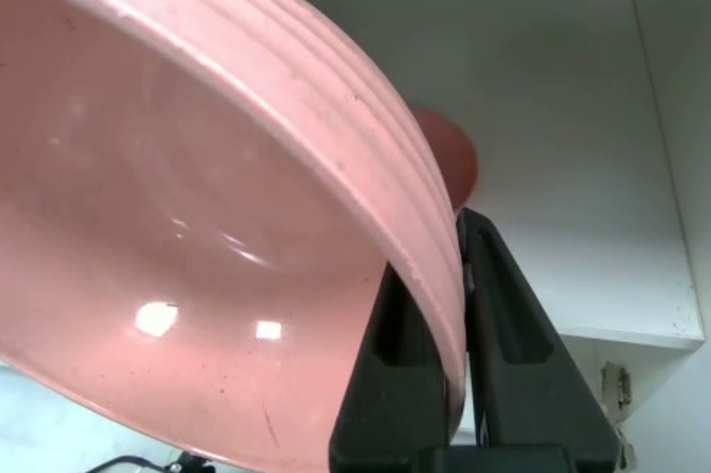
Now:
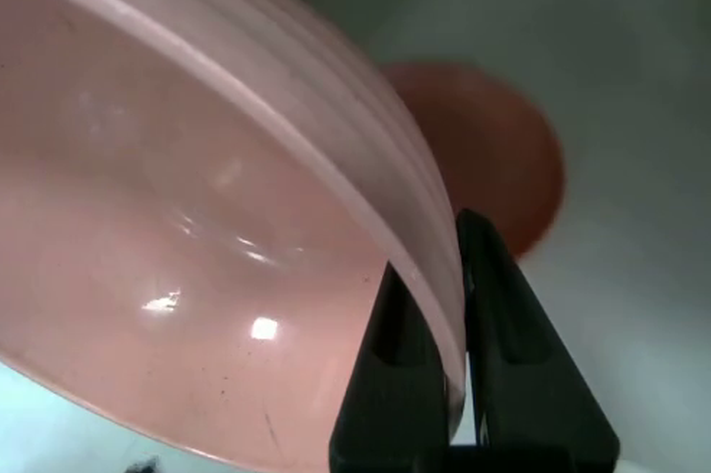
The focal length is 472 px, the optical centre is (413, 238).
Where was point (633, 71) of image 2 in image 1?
[519, 103]
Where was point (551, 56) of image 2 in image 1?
[468, 99]
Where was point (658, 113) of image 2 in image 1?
[535, 127]
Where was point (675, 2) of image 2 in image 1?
[542, 57]
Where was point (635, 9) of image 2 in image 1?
[517, 64]
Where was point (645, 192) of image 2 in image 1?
[529, 173]
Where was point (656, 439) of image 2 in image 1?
[543, 300]
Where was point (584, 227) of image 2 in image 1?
[496, 197]
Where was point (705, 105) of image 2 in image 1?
[563, 119]
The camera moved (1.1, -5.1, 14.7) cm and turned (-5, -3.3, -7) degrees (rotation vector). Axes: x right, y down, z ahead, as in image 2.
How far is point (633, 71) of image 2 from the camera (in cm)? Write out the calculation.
Match in image 1: (519, 103)
Lens distortion: small
With the camera's turn undone = (519, 103) rotated by (5, 3.3, 7) degrees = (570, 71)
Parallax in x = 570 - 633 = -63 px
Pixels from centre = 570 - 413 = 157 px
Depth = (focal length * move right - pixels from centre * move ahead) / parallax = (472 * 1.1 - 157 * 14.7) / (-63) = (519.2 - 2307.9) / (-63) = -1788.7 / (-63) = 28.4 cm
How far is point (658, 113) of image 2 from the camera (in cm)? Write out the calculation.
Match in image 1: (535, 127)
Lens distortion: small
With the camera's turn undone = (535, 127) rotated by (5, 3.3, 7) degrees = (584, 98)
Parallax in x = 584 - 658 = -74 px
Pixels from centre = 584 - 413 = 171 px
Depth = (focal length * move right - pixels from centre * move ahead) / parallax = (472 * 1.1 - 171 * 14.7) / (-74) = (519.2 - 2513.7) / (-74) = -1994.5 / (-74) = 27.0 cm
